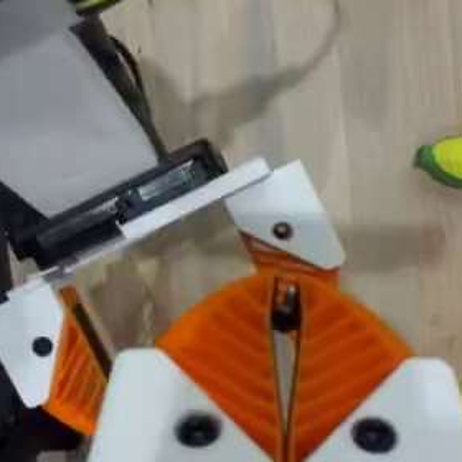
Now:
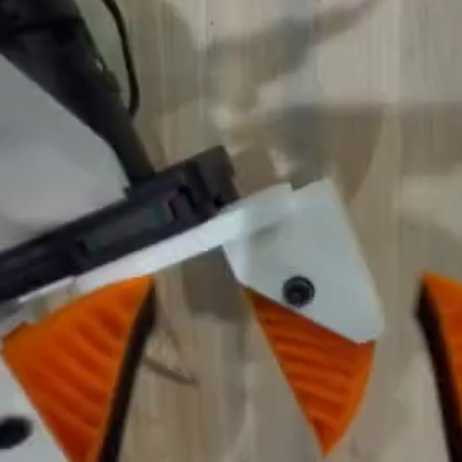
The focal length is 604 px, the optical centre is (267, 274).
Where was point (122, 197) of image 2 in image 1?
[156, 164]
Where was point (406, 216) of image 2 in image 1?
[357, 225]
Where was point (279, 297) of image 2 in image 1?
[268, 236]
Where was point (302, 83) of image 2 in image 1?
[267, 123]
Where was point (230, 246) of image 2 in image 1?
[230, 199]
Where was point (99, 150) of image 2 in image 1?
[139, 126]
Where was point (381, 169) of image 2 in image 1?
[334, 187]
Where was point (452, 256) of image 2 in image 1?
[397, 255]
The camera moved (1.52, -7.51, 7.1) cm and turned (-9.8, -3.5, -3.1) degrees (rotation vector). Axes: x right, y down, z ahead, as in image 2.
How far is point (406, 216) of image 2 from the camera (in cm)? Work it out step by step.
Same point in image 1: (357, 225)
Lens distortion: small
Without the rotation = (357, 225) rotated by (9.8, 3.5, 3.1) degrees = (404, 124)
Disparity in y = 124 − 216 = -92 px
Pixels from centre = 124 − 274 = -150 px
Depth = (focal length × move down − pixels from centre × move ahead) / disparity = (604 × (-7.51) − (-150) × 7.1) / (-92) = (-4536.04 − (-1065)) / (-92) = -3471.04 / (-92) = 37.7 cm
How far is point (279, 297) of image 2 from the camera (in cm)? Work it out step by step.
Same point in image 1: (268, 236)
Lens distortion: small
Without the rotation = (268, 236) rotated by (9.8, 3.5, 3.1) degrees = (310, 131)
Disparity in y = 131 − 297 = -166 px
Pixels from centre = 131 − 274 = -143 px
Depth = (focal length × move down − pixels from centre × move ahead) / disparity = (604 × (-7.51) − (-143) × 7.1) / (-166) = (-4536.04 − (-1015.3)) / (-166) = -3520.74 / (-166) = 21.2 cm
